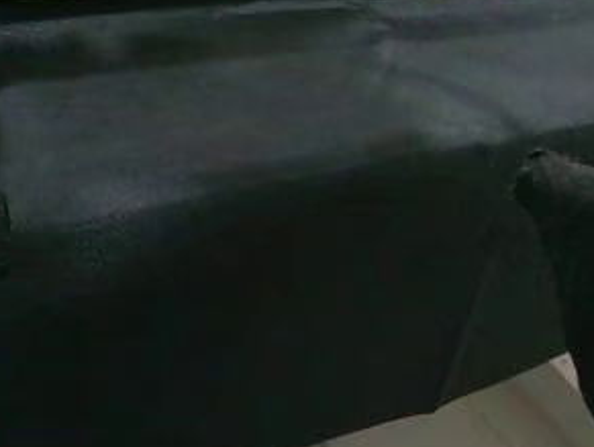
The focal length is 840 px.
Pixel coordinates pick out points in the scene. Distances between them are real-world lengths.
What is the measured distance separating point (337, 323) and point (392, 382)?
0.042 metres

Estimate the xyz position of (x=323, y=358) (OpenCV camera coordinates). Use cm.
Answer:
(0.7, 3.9, 25.0)

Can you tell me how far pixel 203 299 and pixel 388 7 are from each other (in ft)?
0.398

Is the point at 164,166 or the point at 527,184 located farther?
the point at 164,166

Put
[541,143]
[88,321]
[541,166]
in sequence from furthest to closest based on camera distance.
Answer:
[541,143] → [88,321] → [541,166]

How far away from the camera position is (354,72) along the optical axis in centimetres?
24.5

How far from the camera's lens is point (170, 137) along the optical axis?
21.1 centimetres

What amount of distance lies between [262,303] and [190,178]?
0.041 metres

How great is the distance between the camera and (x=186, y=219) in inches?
8.00

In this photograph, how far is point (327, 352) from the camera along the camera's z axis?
0.816 feet

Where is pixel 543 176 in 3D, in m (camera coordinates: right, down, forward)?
(0.030, -0.006, 0.104)

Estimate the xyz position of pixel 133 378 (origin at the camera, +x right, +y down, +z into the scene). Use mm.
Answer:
(-43, 40, 216)

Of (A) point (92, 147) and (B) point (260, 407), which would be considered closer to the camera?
(A) point (92, 147)

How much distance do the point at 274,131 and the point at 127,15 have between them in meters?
0.059

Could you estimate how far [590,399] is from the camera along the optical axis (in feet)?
0.314

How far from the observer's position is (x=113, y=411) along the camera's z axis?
219 millimetres

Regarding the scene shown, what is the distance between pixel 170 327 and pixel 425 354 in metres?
0.096

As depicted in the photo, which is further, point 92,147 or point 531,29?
point 531,29

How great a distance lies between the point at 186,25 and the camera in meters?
0.240

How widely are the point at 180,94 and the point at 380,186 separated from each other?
0.059 meters

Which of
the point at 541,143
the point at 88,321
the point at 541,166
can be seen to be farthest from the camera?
the point at 541,143

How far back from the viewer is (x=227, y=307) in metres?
0.218

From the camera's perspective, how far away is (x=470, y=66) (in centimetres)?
26.0
